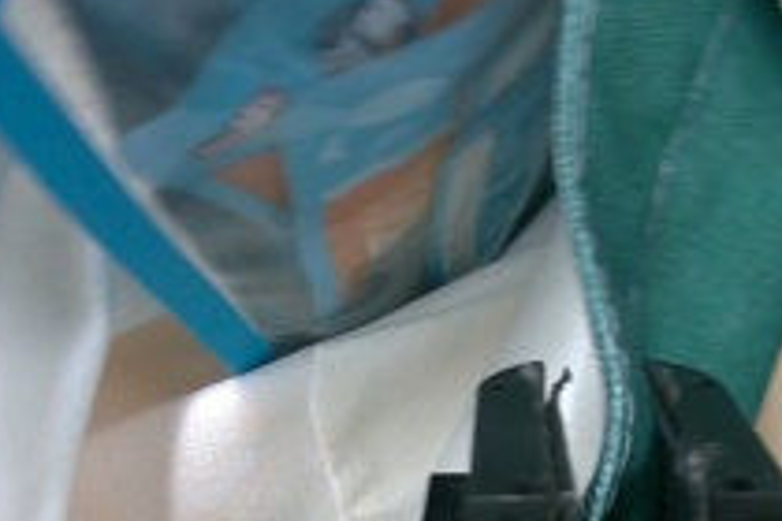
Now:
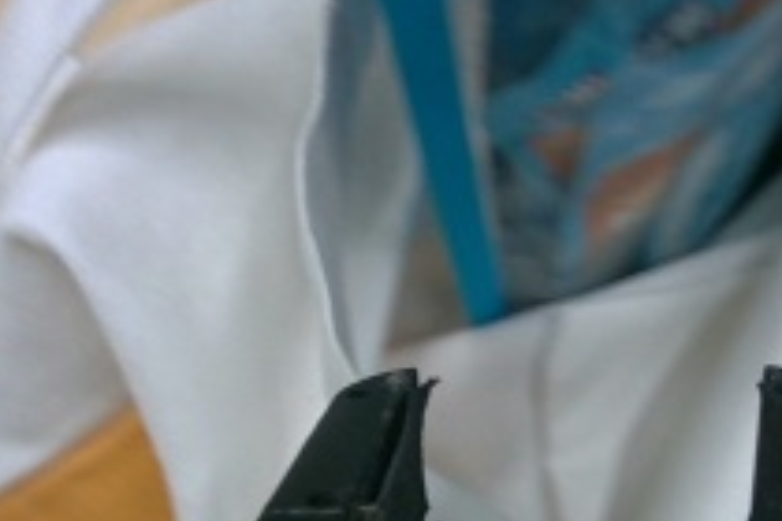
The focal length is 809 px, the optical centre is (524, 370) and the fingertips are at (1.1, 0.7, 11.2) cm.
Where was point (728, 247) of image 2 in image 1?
[521, 254]
